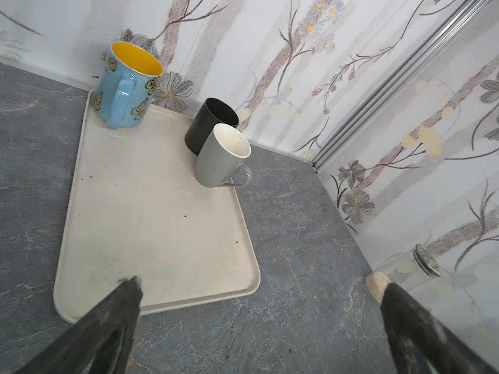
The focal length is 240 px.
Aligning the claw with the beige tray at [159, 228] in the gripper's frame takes 0.145 metres to the left and 0.163 metres down.
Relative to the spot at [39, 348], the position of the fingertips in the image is higher.
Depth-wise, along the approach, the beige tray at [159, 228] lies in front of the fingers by 0.213 metres.
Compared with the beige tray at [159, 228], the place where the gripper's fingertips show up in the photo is lower.
